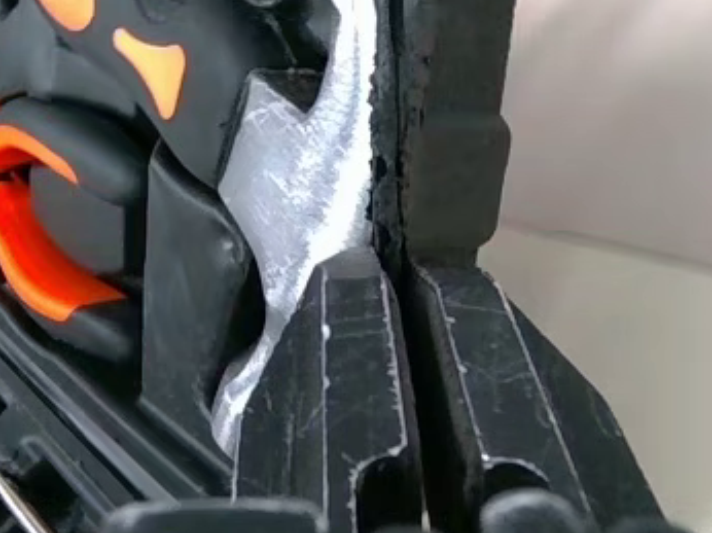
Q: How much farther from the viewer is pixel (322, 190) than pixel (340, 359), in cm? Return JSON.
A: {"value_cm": 3.2}
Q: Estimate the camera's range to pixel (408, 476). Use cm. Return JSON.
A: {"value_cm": 6.3}
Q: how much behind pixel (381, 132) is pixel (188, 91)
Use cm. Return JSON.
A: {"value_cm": 3.4}
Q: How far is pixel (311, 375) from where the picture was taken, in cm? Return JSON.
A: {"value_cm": 7.1}
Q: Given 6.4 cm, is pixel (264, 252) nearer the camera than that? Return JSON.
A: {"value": false}
